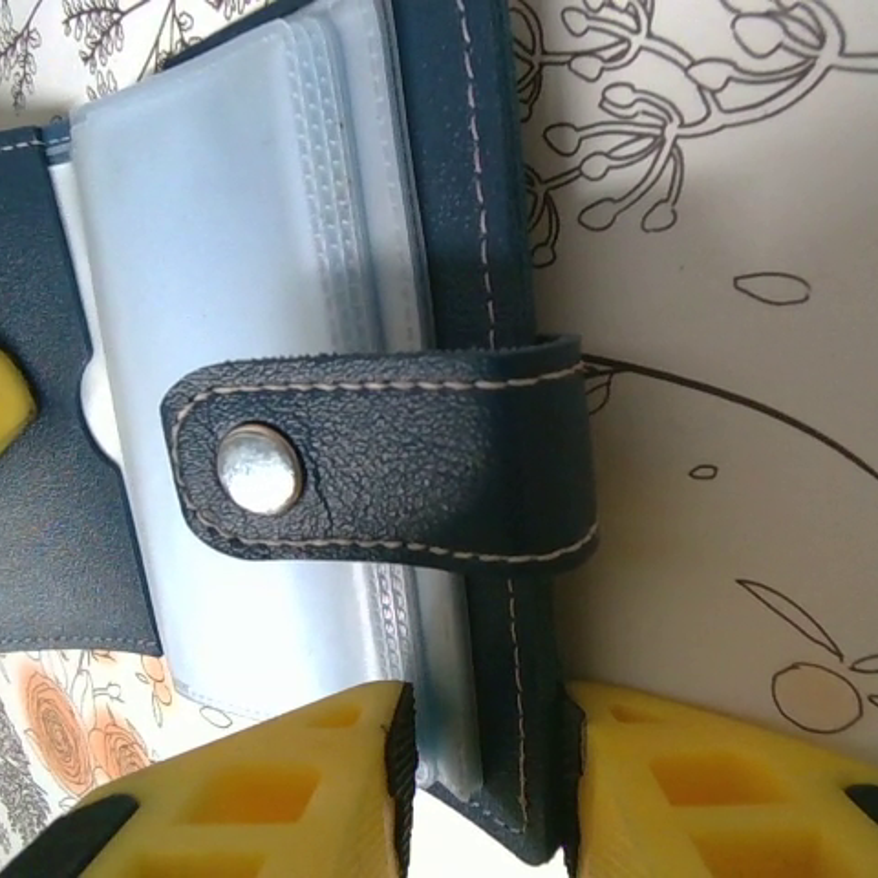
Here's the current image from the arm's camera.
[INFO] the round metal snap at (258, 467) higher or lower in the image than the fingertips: Higher.
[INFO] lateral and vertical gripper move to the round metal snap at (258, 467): 2 cm to the left / 4 cm up.
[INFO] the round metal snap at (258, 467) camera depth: 7 cm.
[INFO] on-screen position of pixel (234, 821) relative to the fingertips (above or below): Below.
